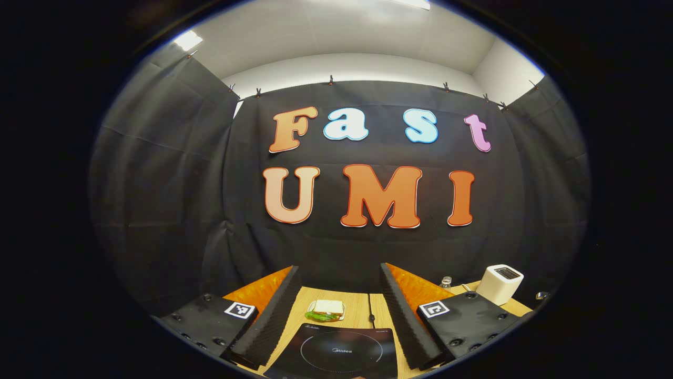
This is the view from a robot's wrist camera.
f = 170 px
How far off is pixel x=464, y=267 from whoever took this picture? I'd say 55.6 cm.
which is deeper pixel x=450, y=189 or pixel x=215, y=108 Pixel x=215, y=108, I'd say.
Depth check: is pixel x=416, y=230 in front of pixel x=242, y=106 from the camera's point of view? Yes
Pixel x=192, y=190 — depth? 62.2 cm, roughly.
